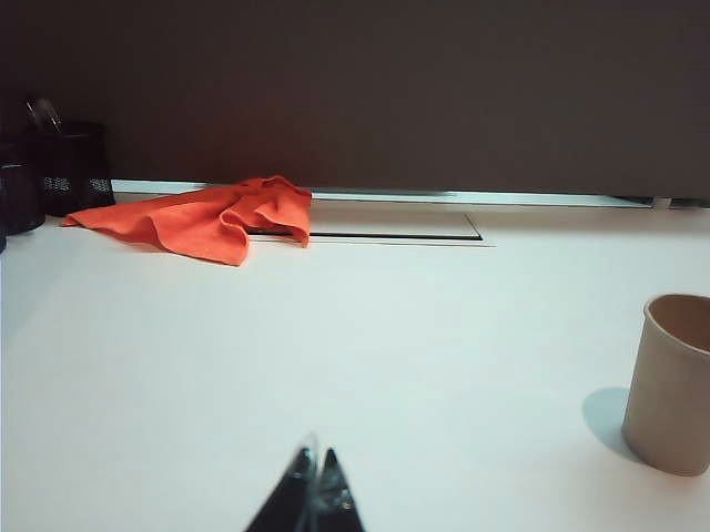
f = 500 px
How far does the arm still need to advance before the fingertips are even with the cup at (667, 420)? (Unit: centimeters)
About 15.4 centimeters.

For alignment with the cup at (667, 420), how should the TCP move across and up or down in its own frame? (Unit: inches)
Right 7.3 inches / down 5.7 inches.

